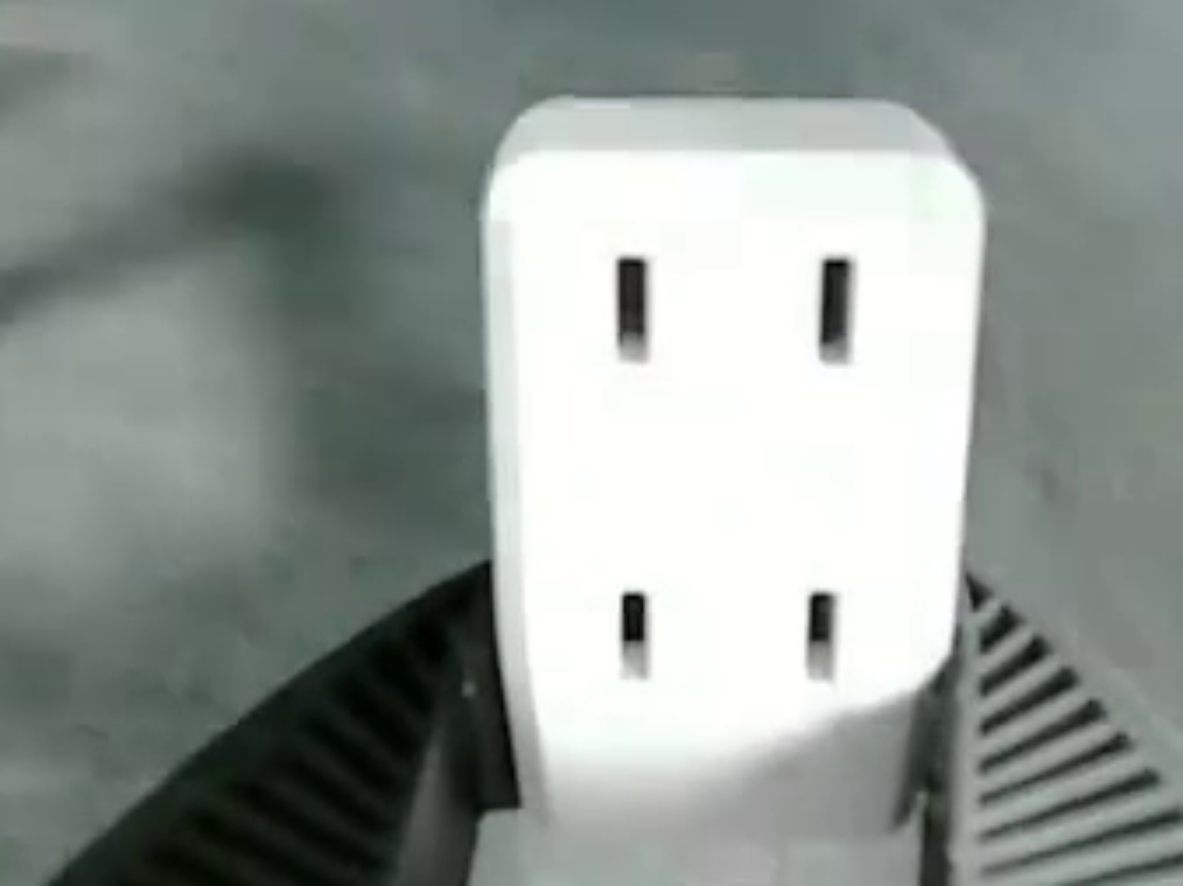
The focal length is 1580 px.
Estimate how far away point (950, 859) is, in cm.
9.2
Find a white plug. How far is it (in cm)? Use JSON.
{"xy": [726, 285], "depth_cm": 10.1}
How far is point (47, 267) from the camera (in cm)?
15.0
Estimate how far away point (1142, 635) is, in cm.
15.7
